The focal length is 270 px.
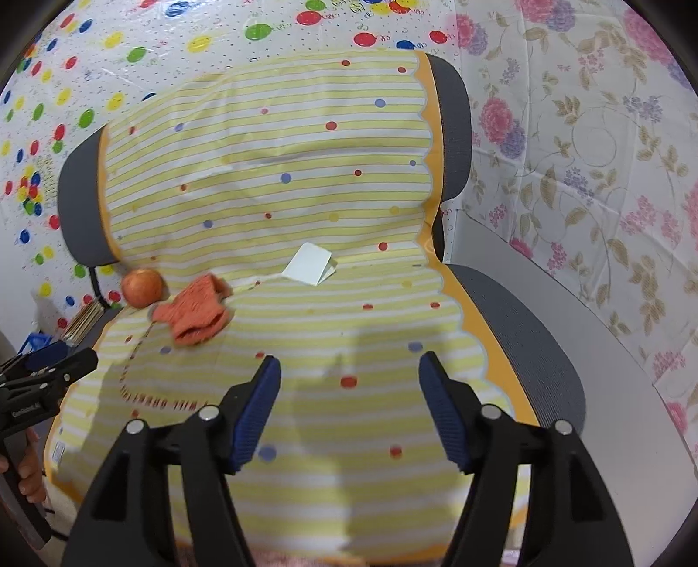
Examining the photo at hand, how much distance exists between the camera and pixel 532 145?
37.6cm

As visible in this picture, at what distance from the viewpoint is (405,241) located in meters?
0.431

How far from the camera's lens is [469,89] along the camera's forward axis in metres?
0.465

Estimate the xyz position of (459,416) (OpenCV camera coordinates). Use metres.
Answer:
(0.034, 0.038, 0.072)

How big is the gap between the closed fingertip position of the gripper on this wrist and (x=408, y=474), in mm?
113

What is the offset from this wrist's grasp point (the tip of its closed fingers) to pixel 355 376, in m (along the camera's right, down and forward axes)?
(0.006, 0.040, 0.116)

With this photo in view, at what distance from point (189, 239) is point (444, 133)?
0.416 m

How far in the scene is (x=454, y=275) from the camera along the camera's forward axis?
362 millimetres

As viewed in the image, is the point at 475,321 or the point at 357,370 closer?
the point at 357,370

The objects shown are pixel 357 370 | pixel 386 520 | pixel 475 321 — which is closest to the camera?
pixel 386 520

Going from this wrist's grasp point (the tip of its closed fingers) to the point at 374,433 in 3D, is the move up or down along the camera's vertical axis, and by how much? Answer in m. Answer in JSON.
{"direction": "down", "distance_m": 0.075}

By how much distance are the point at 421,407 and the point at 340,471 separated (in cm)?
8.7

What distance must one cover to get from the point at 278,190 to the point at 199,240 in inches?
5.86

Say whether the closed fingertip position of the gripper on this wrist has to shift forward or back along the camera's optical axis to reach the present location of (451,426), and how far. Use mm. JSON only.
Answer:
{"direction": "back", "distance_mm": 54}

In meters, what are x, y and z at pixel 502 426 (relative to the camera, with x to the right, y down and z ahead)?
(0.047, 0.040, 0.064)

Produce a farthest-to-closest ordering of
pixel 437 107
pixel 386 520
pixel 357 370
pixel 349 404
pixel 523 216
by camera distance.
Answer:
pixel 523 216
pixel 437 107
pixel 357 370
pixel 349 404
pixel 386 520

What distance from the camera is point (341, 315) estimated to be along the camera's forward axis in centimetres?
32.1

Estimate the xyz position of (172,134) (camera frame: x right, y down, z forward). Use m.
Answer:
(-0.257, -0.234, 0.279)

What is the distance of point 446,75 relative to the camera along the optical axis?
0.288 meters

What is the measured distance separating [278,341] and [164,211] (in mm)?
272

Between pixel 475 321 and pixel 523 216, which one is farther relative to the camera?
pixel 523 216

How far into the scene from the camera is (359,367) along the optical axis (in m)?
0.255

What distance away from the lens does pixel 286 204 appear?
0.363 metres

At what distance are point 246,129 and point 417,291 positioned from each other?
0.324m

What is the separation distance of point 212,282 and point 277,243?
0.381 ft

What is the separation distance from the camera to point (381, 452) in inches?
7.17

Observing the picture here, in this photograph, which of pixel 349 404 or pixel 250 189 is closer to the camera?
pixel 349 404
